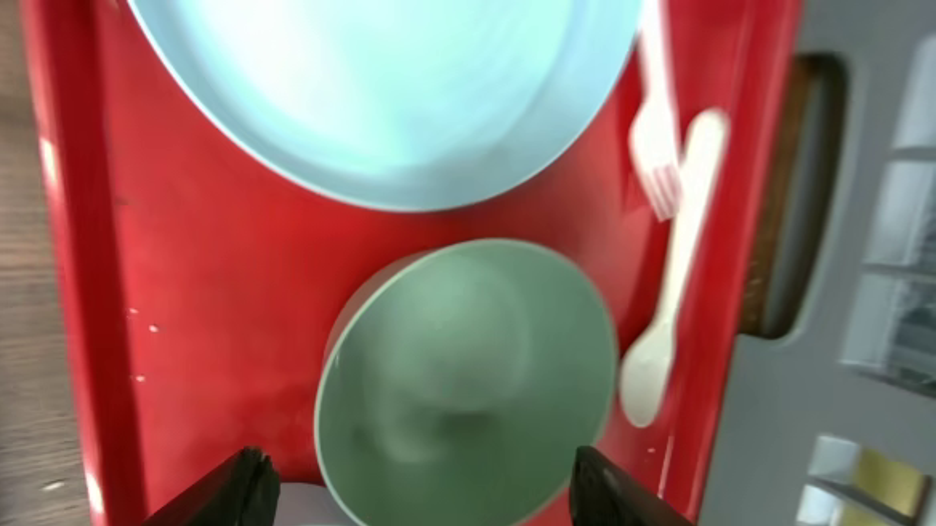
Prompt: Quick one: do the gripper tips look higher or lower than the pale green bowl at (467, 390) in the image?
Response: lower

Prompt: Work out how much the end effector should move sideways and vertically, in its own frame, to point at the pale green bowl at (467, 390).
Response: 0.019 metres to the right and 0.073 metres down

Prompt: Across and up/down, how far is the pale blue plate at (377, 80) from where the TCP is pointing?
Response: 0.017 metres to the left and 0.057 metres up

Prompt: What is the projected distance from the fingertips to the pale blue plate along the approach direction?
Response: 0.132 metres

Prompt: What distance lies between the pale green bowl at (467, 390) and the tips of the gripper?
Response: 0.144 metres

